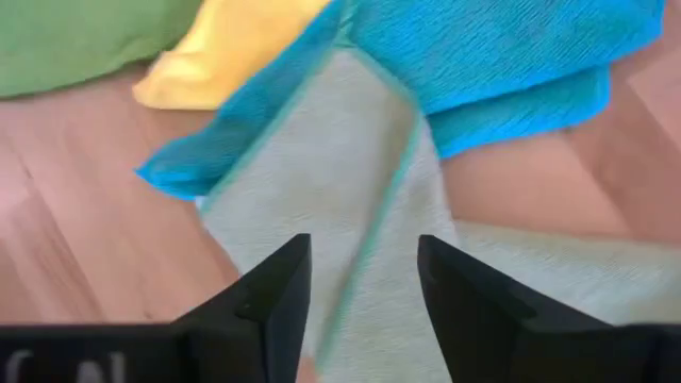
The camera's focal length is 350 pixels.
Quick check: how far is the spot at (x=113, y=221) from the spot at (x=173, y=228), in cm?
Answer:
5.0 cm
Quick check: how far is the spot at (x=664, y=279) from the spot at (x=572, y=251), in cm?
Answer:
5.2 cm
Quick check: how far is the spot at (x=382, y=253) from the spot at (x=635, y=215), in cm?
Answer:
15.3 cm
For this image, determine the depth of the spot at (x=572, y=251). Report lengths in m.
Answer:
0.209 m
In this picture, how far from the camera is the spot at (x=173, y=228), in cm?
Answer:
24.7 cm
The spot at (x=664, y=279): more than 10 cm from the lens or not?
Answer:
yes
